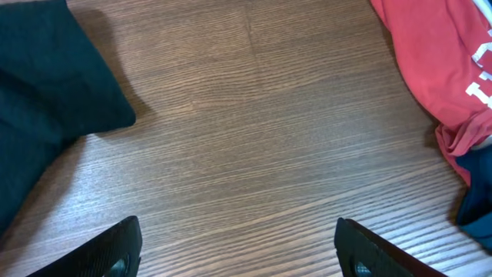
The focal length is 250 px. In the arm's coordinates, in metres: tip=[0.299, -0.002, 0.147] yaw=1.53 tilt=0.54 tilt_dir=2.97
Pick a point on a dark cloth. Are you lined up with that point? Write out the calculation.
Dark cloth: at (473, 219)
Spot straight below the gripper: (232, 188)
Offset right in the image ≈ 0.245 m
Offset up in the image ≈ -0.031 m
Image right, in the arm's axes = (cos(yaw), sin(yaw)) = (cos(1.53), sin(1.53)) = (0.041, 0.999)
Image up, in the arm's axes = (-sin(yaw), cos(yaw)) = (-0.999, 0.041)
Move = offset right · image right + offset up · image up = 0.245 · (0.041, 0.999) + (-0.031) · (-0.999, 0.041) = (0.041, 0.243) m
New position = tip + move = (0.299, -0.002) + (0.041, 0.243) = (0.340, 0.241) m
Length of the move = √(0.041² + 0.243²) = 0.246 m
Lined up (within 0.02 m)? 0.246 ≥ 0.02, so no
